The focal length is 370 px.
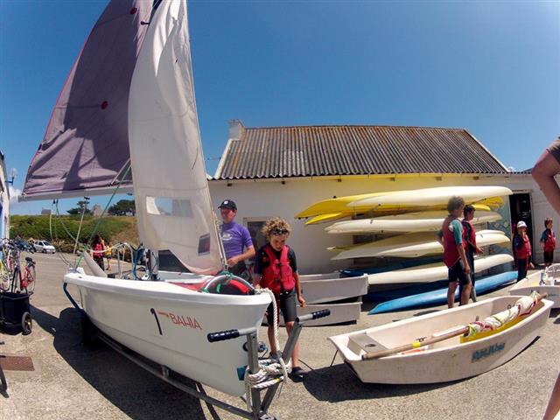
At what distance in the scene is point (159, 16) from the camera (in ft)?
12.3

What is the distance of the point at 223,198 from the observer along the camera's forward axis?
9711 millimetres

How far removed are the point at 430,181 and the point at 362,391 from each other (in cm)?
786

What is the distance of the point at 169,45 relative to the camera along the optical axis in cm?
355

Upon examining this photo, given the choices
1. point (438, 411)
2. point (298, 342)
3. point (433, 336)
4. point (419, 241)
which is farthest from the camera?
point (419, 241)

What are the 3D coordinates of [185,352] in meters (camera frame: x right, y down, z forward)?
(-0.73, 1.11, 2.88)

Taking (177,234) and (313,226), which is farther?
(313,226)

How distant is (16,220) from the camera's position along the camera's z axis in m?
38.0

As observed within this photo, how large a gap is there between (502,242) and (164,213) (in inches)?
290

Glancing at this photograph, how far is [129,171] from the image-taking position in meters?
4.64

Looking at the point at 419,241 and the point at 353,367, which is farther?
the point at 419,241

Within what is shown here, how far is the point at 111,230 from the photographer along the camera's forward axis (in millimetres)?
6250

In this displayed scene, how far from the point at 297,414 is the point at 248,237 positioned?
2036 millimetres

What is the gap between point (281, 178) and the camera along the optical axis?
954 cm

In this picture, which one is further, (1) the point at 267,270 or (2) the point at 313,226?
(2) the point at 313,226

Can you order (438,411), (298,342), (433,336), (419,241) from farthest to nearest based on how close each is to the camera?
(419,241) → (298,342) → (433,336) → (438,411)

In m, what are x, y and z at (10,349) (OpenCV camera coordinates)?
(-3.21, 1.66, 4.39)

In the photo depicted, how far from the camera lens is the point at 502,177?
10.6m

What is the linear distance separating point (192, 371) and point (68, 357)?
2.30 m

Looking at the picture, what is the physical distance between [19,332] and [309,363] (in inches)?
155

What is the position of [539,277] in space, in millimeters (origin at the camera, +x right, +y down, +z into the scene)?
(4784, 1250, 6801)

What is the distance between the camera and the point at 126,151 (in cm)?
461

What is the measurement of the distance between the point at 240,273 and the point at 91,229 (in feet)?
6.36
